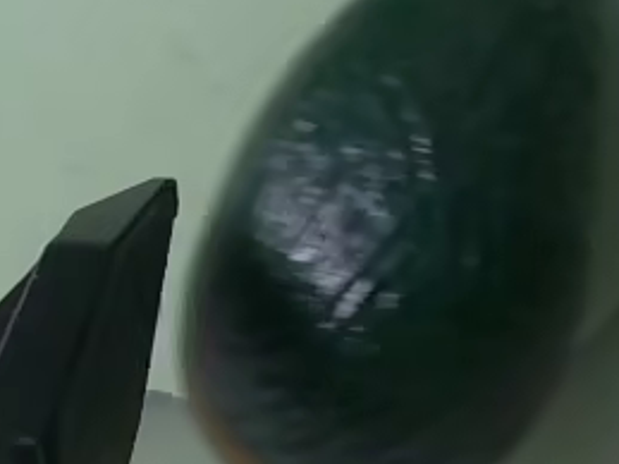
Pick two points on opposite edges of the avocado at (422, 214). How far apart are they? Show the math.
True span ≈ 4.8 cm
Opposite edges: (244, 141), (589, 283)
Span in the image = √((589 − 244)² + (283 − 141)²) = 373 px
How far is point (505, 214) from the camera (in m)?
0.110
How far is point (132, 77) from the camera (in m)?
0.188
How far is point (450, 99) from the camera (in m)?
0.112
